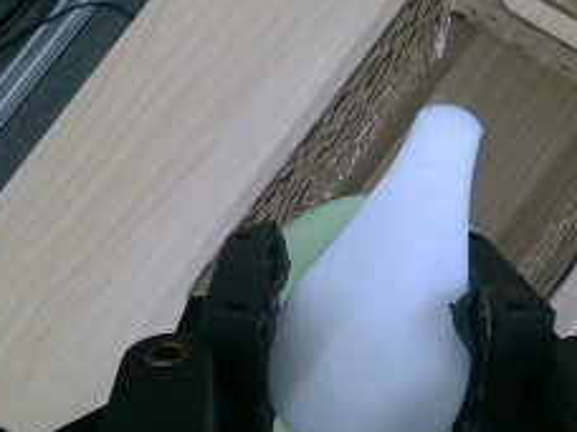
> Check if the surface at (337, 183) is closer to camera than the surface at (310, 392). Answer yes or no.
No.
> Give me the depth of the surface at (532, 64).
36.0 centimetres.
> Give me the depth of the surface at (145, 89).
41.6 centimetres.
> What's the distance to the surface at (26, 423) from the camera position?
39.0 centimetres.
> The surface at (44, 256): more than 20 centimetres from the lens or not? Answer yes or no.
Yes.
